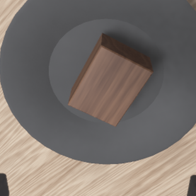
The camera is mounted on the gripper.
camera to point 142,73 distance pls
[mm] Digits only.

219

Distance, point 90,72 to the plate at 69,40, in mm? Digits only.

35

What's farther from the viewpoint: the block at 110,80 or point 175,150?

point 175,150

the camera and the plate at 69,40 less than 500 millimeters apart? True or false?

true

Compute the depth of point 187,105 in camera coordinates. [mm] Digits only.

251

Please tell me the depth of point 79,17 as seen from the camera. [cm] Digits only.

22.6

